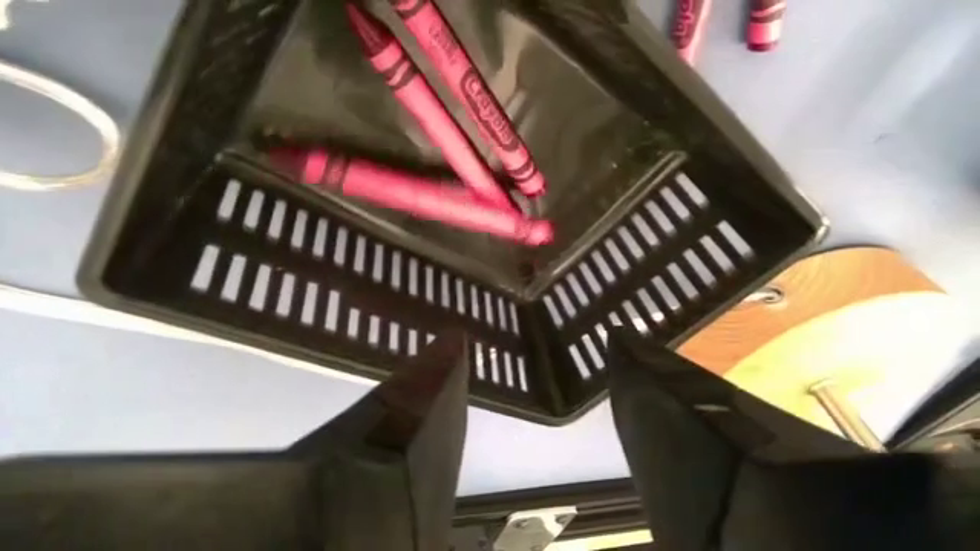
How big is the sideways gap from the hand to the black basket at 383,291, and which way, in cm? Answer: 4.4 cm to the left
